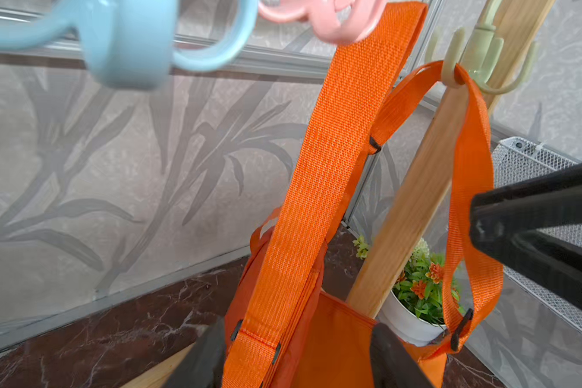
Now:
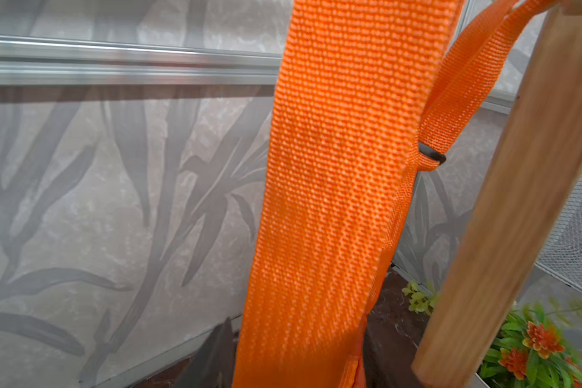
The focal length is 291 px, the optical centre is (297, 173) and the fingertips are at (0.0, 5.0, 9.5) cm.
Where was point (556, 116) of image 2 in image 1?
[449, 133]
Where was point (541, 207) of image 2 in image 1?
[435, 187]
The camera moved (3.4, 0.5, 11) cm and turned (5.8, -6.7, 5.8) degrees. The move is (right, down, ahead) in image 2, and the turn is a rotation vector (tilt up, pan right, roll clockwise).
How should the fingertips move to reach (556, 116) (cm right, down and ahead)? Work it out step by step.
In image 1: (449, 133)
Lens distortion: small
Corrected for the turn = (449, 133) rotated by (-5.8, 6.7, -5.8) degrees = (489, 143)
Parallax in x = 489 - 556 = -67 px
Pixels from centre = 489 - 297 = 192 px
Depth = (focal length × move right - pixels from centre × move ahead) / parallax = (291 × 3.4 - 192 × 11) / (-67) = (989.4 - 2112) / (-67) = -1122.6 / (-67) = 16.8 cm
Right of the camera ≈ 15.0 cm
Down from the camera ≈ -3.1 cm
Offset = (right, down, depth) - fingertips = (15.0, -3.1, 16.8) - (0.0, 5.0, 9.5) = (15.0, -8.1, 7.3) cm
Would the fingertips close on that exact spot? no
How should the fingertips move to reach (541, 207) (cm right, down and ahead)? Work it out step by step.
In image 1: (435, 187)
Lens distortion: small
Corrected for the turn = (435, 187) rotated by (-5.8, 6.7, -5.8) degrees = (483, 202)
Parallax in x = 483 - 541 = -58 px
Pixels from centre = 483 - 297 = 186 px
Depth = (focal length × move right - pixels from centre × move ahead) / parallax = (291 × 3.4 - 186 × 11) / (-58) = (989.4 - 2046) / (-58) = -1056.6 / (-58) = 18.2 cm
Right of the camera = (x - centre x) × depth / focal length = (541 - 297) × 18.2 / 291 = 15.3 cm
Down from the camera = (y - centre y) × depth / focal length = (207 - 173) × 18.2 / 291 = 2.1 cm
Offset = (right, down, depth) - fingertips = (15.3, 2.1, 18.2) - (0.0, 5.0, 9.5) = (15.3, -2.9, 8.7) cm
Would the fingertips close on that exact spot? no
